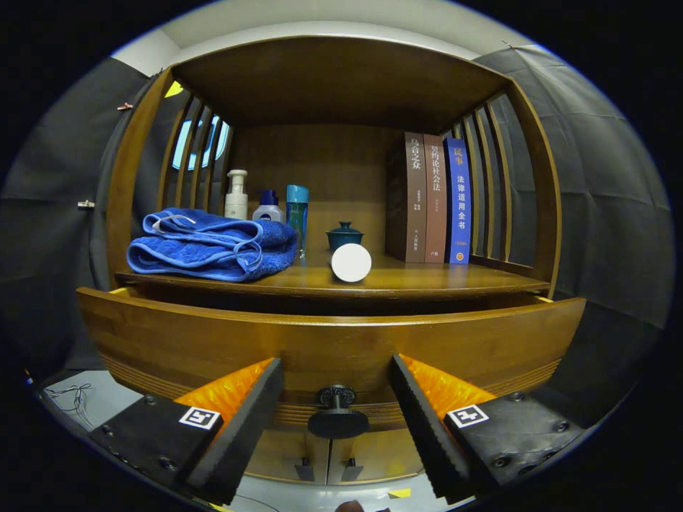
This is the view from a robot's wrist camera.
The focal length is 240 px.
Q: If I'm looking through this camera, how far away is the surface at 238,190?
A: 395 millimeters.
Q: Less than 600 millimeters from the camera: is that where the small lidded pot at 345,234 is?
A: Yes.
Q: Is the folded blue towel at 208,246 or is the drawer at 331,340 the farther one from the camera?
A: The folded blue towel.
Q: In the actual world, the surface at 284,221 is how far from the folded blue towel at 208,246?
A: 241 millimeters.
Q: How far does the camera sit from the surface at 192,250?
A: 197 millimeters.
Q: Report the depth value at the surface at 284,221.
A: 434 millimeters.
